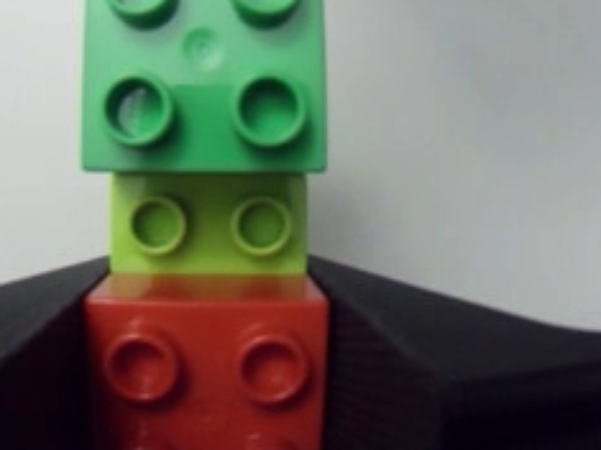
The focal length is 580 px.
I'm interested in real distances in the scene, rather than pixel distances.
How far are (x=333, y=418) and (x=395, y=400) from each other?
22 mm

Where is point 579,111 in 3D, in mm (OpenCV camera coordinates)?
(114, -40, 213)

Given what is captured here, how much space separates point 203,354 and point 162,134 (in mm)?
29

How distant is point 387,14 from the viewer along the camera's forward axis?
0.657 ft

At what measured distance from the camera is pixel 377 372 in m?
0.062

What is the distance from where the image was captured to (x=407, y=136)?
0.207 meters

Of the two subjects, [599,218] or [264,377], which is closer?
[264,377]

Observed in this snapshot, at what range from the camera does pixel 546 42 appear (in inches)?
8.20

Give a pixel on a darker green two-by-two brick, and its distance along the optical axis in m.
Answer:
(208, 54), 0.072 m

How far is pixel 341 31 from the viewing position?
19.9 centimetres

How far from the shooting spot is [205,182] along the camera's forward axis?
0.294ft

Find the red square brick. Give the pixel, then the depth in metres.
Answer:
[208, 448], 0.075 metres

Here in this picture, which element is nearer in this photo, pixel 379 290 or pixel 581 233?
pixel 379 290

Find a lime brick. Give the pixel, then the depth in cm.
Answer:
(208, 228), 9.2 cm

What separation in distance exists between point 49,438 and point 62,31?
0.558ft

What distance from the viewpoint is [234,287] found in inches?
3.28

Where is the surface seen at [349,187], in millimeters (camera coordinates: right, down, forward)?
(17, -13, 206)

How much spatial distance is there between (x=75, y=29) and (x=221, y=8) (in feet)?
0.469

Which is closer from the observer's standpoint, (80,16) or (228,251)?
(228,251)

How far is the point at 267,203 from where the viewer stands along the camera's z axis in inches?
3.54
